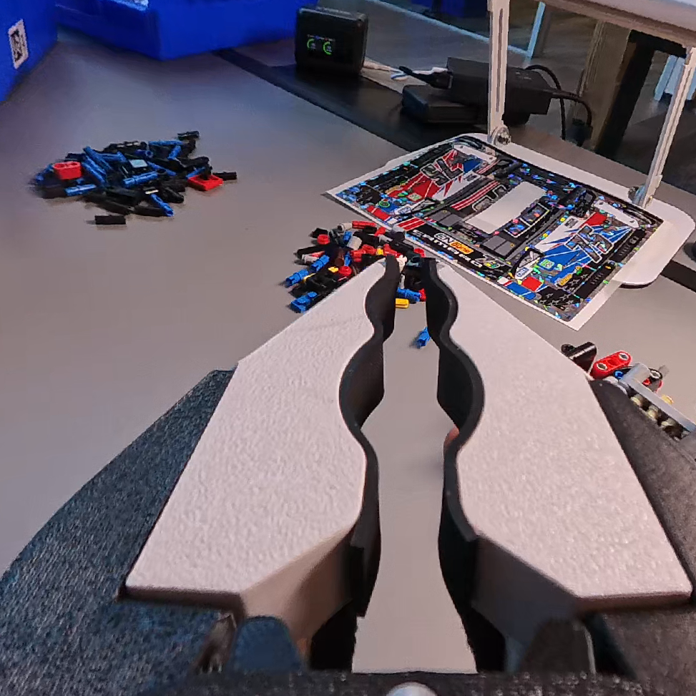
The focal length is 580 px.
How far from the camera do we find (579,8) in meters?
0.332

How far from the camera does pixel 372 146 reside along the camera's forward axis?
1.626ft

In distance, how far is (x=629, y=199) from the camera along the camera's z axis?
0.419m

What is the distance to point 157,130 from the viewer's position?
0.475m

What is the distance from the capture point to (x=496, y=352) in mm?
99

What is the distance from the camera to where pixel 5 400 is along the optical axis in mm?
253

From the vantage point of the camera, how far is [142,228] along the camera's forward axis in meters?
0.361

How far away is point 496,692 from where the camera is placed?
52mm

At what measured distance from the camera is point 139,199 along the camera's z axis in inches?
14.83
